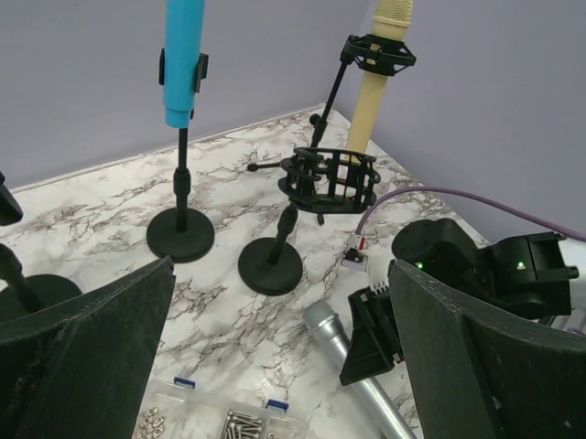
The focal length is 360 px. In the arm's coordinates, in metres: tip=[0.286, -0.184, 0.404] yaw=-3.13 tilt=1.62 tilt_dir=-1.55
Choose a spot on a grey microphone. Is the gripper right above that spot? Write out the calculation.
Grey microphone: at (322, 320)
Where the gripper would land: below the image
Offset right in the image ≈ 0.130 m
Offset up in the image ≈ 0.157 m
Image right, in the arm's axes = (cos(yaw), sin(yaw)) = (cos(-3.13), sin(-3.13)) = (-1.000, -0.012)
Image up, in the arm's axes = (-sin(yaw), cos(yaw)) = (0.012, -1.000)
Move = offset right × image right + offset up × image up = 0.130 × (-1.000, -0.012) + 0.157 × (0.012, -1.000) = (-0.128, -0.159) m
Target = tip + move = (0.286, -0.184) + (-0.128, -0.159) = (0.158, -0.343) m
Length of the move = √((-0.128)² + (-0.159)²) = 0.204 m
Lined up (within 0.02 m)? 0.204 ≥ 0.02, so no
